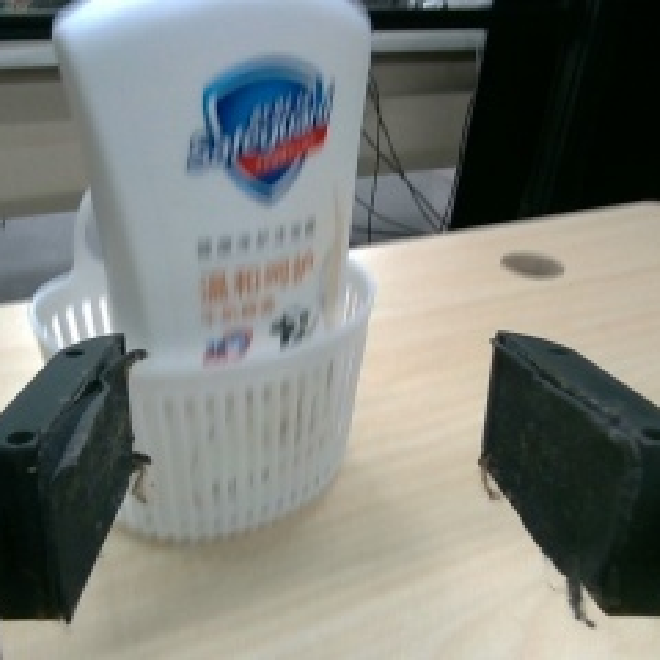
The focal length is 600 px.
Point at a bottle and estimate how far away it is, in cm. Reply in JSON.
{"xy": [218, 83], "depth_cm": 15.7}
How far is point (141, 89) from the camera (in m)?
0.155
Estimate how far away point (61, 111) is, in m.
1.457
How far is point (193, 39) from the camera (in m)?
0.151
